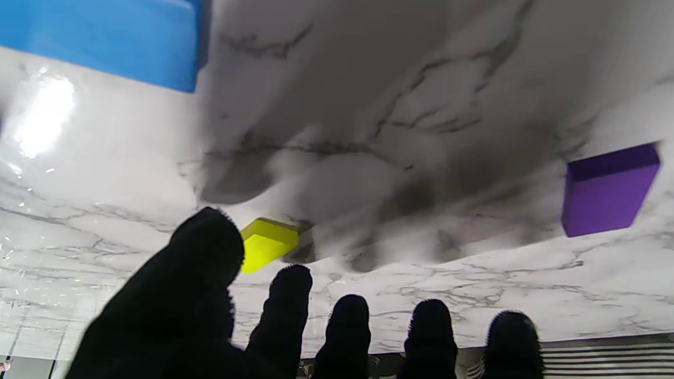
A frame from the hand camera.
depth reading for the point at <87, 148> - 9.5 cm
nearer the camera, the purple domino at <609, 190> or the yellow domino at <265, 244> - the purple domino
nearer to lens (the point at <560, 339> / the point at <295, 38>) - the point at <295, 38>
camera range to the point at <78, 100> - 8.0 cm
additional distance the point at <375, 338> beyond the point at <348, 188> - 28.1 cm
distance the yellow domino at <265, 244> to the purple domino at <609, 190> - 11.7 cm
Euclidean distance the point at <375, 338> to the point at <560, 339> - 20.4 cm
